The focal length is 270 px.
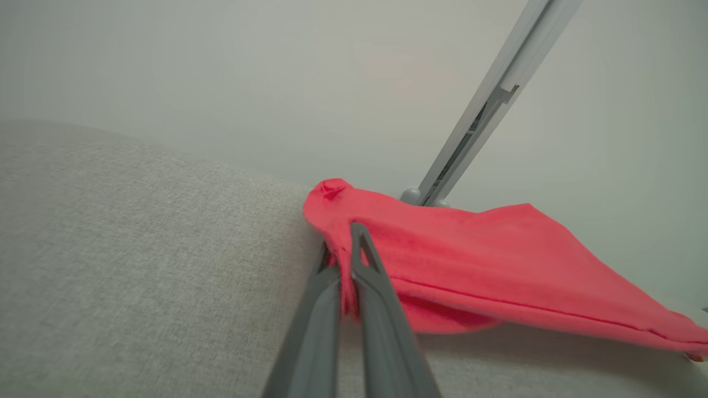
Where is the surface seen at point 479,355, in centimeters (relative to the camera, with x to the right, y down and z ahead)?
(8.1, 9.5, 17.6)

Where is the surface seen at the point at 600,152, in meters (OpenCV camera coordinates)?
(0.503, -0.121, 0.539)

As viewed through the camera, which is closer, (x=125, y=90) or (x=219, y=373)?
(x=219, y=373)

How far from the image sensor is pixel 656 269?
0.726 m

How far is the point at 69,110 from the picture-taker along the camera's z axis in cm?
52.8

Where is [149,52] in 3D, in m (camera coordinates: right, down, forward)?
(-0.373, -0.285, 0.463)

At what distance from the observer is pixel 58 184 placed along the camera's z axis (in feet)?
0.576

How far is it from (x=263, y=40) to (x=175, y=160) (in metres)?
0.320

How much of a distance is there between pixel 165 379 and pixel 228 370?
25 mm

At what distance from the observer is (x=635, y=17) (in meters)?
0.401

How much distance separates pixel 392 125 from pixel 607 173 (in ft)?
1.567

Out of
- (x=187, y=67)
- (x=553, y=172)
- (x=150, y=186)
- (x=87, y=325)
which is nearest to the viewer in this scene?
(x=87, y=325)

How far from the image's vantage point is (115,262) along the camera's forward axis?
0.145 m

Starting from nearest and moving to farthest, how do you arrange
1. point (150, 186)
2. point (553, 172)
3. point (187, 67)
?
point (150, 186)
point (187, 67)
point (553, 172)

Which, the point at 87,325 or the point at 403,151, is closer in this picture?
the point at 87,325

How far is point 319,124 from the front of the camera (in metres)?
0.539

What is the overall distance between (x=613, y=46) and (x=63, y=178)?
73.3 centimetres

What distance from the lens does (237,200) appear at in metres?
0.224

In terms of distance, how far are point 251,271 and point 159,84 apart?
53.0 cm

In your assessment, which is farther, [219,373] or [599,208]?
[599,208]

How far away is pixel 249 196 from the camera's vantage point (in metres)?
0.234

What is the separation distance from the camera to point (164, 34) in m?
0.446

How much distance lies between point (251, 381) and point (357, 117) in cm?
48.7
